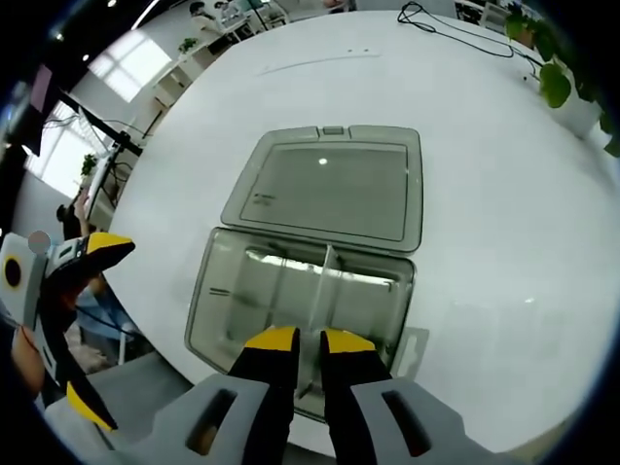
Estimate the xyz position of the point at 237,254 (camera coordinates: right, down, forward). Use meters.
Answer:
(-0.070, 0.021, 0.187)

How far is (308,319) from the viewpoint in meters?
0.158

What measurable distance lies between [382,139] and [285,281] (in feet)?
0.503

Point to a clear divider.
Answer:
[326,286]

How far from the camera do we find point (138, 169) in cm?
44.7

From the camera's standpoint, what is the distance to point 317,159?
0.182m

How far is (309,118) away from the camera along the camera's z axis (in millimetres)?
238

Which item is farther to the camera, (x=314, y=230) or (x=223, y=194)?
(x=223, y=194)

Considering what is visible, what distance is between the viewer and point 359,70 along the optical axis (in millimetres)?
250

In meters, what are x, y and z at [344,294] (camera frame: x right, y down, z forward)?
(0.027, 0.048, 0.155)

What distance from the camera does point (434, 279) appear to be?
13.5 centimetres

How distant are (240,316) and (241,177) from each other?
13.5cm

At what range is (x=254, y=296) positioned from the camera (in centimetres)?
18.0

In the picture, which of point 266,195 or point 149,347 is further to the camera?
point 149,347

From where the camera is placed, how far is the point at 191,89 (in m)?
0.547

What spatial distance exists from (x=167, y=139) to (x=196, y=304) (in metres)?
0.498

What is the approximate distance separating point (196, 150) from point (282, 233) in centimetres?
29.9

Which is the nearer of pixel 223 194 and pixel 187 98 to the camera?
pixel 223 194
